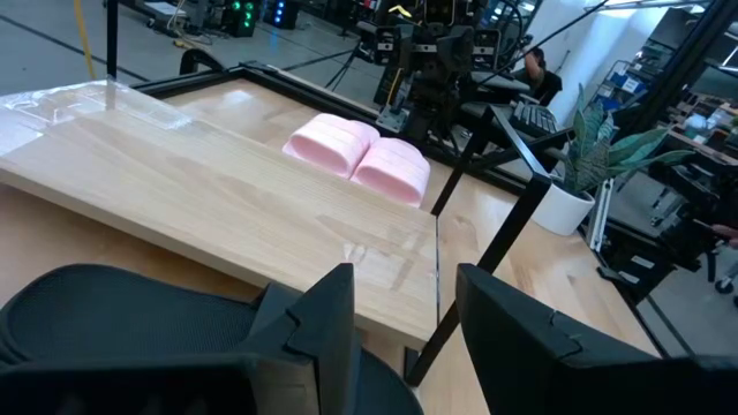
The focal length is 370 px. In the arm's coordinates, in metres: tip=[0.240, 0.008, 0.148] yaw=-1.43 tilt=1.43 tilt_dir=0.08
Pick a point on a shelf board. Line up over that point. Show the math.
Shelf board: at (197, 183)
Where the gripper would land: below the picture
Offset right in the picture: about -0.121 m
Offset up in the picture: about 0.189 m
Picture right, in the arm's axes = (cos(yaw), sin(yaw)) = (cos(-1.43), sin(-1.43)) = (0.140, -0.990)
Picture up, in the arm's axes = (-sin(yaw), cos(yaw)) = (0.990, 0.140)
Move = offset right * picture right + offset up * picture up = -0.121 * (0.140, -0.990) + 0.189 * (0.990, 0.140) = (0.170, 0.146) m
Goal = tip + move = (0.240, 0.008) + (0.170, 0.146) = (0.410, 0.154) m
Length of the move = sqrt(0.170^2 + 0.146^2) = 0.224 m
Lined up already (within 0.02 m)? 0.224 >= 0.02, so no
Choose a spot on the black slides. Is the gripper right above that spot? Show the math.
Black slides: at (104, 311)
Where the gripper would land: below the picture
Offset right in the picture: about -0.118 m
Offset up in the picture: about 0.064 m
Picture right, in the arm's axes = (cos(yaw), sin(yaw)) = (cos(-1.43), sin(-1.43)) = (0.140, -0.990)
Picture up, in the arm's axes = (-sin(yaw), cos(yaw)) = (0.990, 0.140)
Move = offset right * picture right + offset up * picture up = -0.118 * (0.140, -0.990) + 0.064 * (0.990, 0.140) = (0.047, 0.126) m
Goal = tip + move = (0.240, 0.008) + (0.047, 0.126) = (0.287, 0.134) m
Length of the move = sqrt(0.047^2 + 0.126^2) = 0.134 m
Lined up (within 0.02 m)? 0.134 >= 0.02, so no
